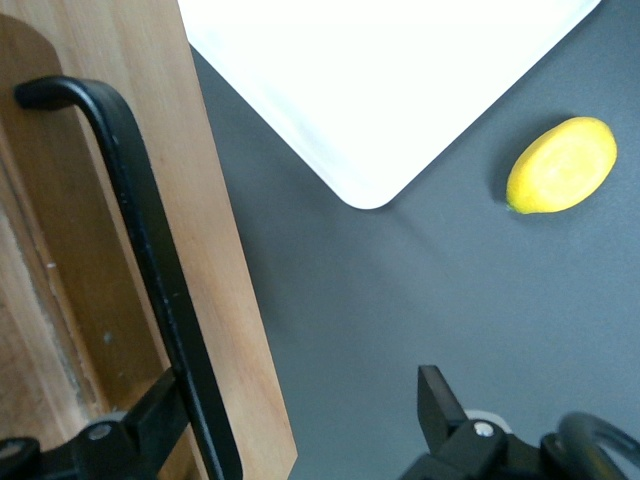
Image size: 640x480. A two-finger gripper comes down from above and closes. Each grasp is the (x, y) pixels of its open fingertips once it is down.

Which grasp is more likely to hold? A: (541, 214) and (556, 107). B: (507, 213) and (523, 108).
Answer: A

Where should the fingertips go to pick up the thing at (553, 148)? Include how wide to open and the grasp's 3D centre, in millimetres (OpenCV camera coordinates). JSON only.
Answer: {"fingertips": [[516, 137], [592, 197]], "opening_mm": 77, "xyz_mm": [184, -58, 306]}

